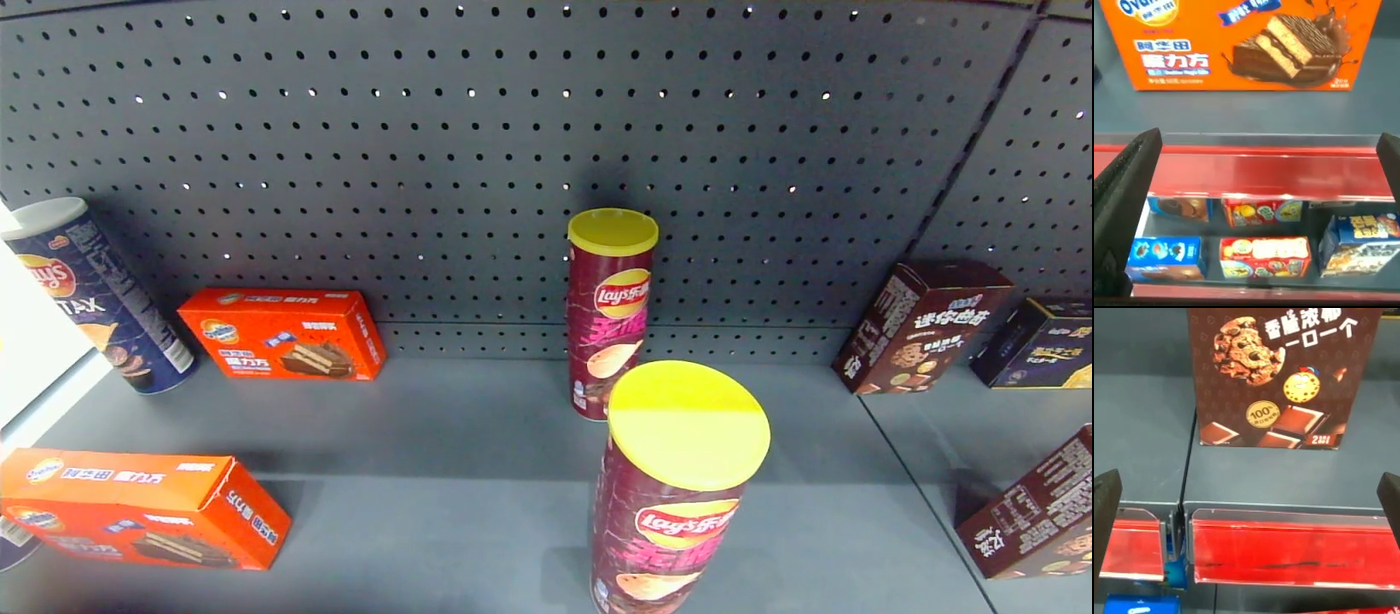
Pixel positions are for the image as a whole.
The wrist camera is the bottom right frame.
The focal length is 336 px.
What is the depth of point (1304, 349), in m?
0.175
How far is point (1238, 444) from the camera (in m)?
0.220
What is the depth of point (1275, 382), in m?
0.188
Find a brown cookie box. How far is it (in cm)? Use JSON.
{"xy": [1283, 375], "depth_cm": 18.5}
